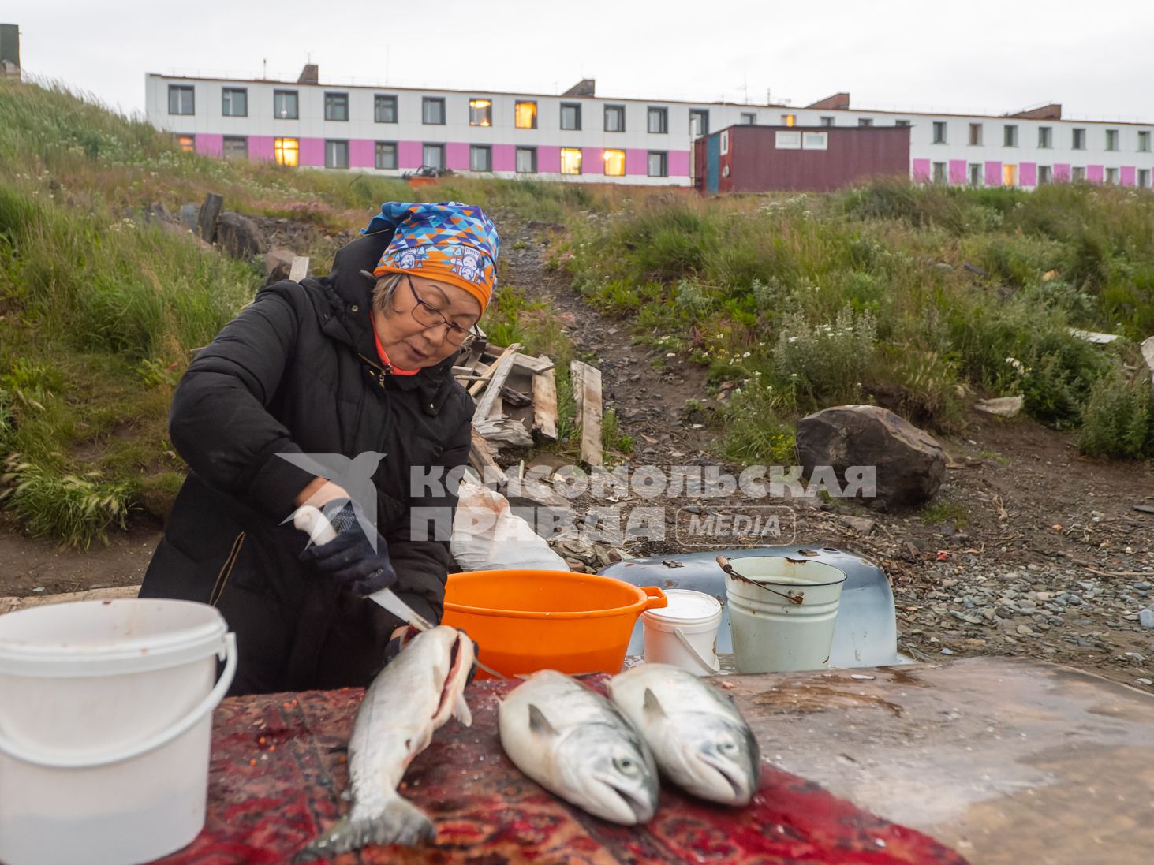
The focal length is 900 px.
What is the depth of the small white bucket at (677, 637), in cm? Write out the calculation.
Endpoints: (694, 590), (695, 674)
True span ≈ 29.9 cm
Apparent span = √((695 - 694)² + (674 - 590)²) = 84 px
Distance = focal length × true span / apparent span = 900 × 29.9 / 84 = 320.4 cm
